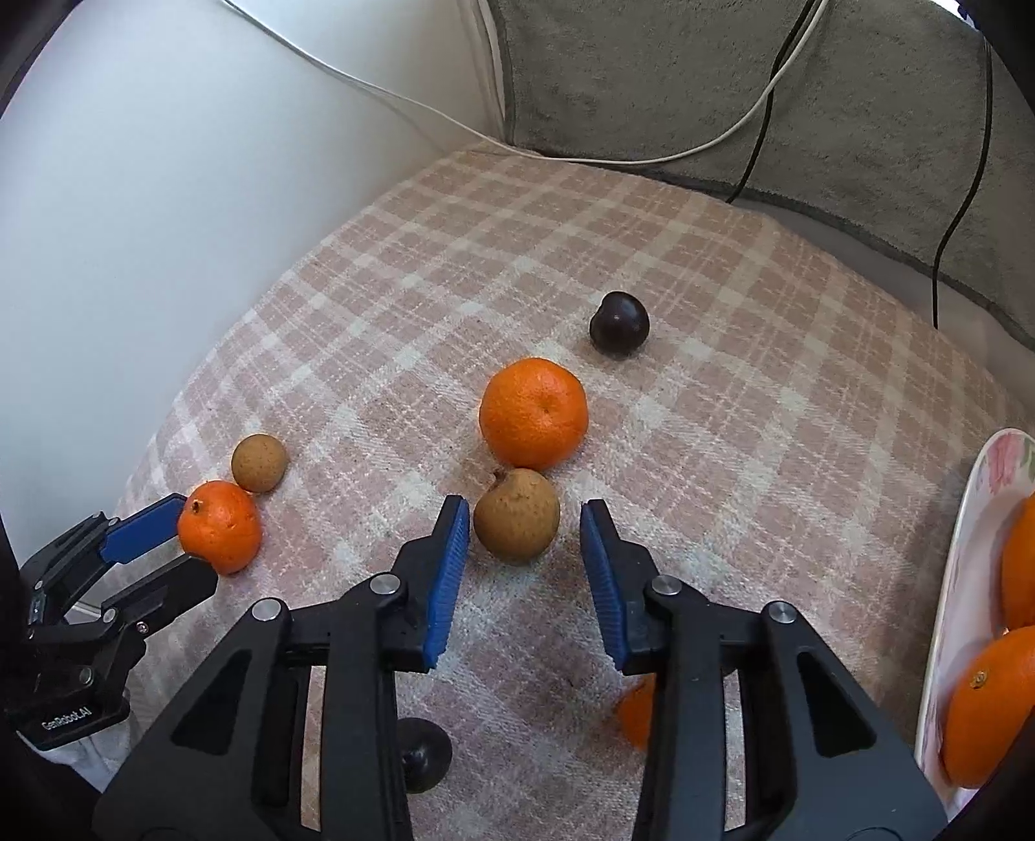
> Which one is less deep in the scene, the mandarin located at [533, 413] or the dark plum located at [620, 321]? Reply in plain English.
Weighing the mandarin located at [533, 413] against the dark plum located at [620, 321] for camera distance, the nearer is the mandarin.
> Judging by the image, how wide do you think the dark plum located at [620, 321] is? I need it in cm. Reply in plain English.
To fit around the dark plum located at [620, 321], the fingers should spread 2.3 cm.
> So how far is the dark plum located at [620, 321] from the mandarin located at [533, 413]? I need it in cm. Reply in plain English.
Going straight from the dark plum located at [620, 321] to the mandarin located at [533, 413] covers 5.8 cm.
